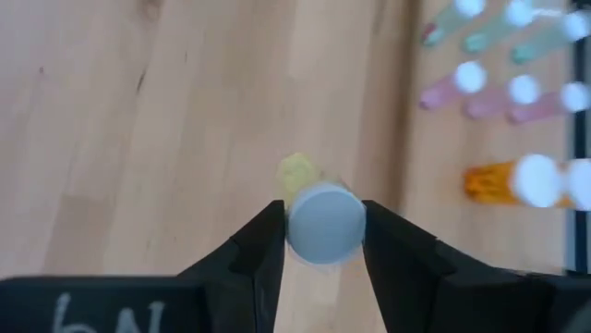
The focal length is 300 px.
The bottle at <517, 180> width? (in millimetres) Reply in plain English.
Width-wise, the bottle at <517, 180> comes in at 37 mm.
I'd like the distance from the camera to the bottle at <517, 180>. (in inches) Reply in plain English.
Looking through the camera, the bottle at <517, 180> is about 9.7 in away.
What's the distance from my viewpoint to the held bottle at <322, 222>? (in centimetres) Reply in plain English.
The depth of the held bottle at <322, 222> is 9.1 cm.
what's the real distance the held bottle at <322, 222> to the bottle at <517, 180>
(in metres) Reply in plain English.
The 3D distance between the held bottle at <322, 222> and the bottle at <517, 180> comes to 0.237 m.
